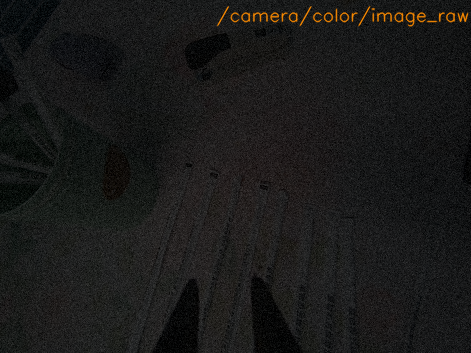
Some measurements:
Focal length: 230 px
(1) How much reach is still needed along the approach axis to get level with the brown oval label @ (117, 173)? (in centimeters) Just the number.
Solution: 15.7
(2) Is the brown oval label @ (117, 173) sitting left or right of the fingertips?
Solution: left
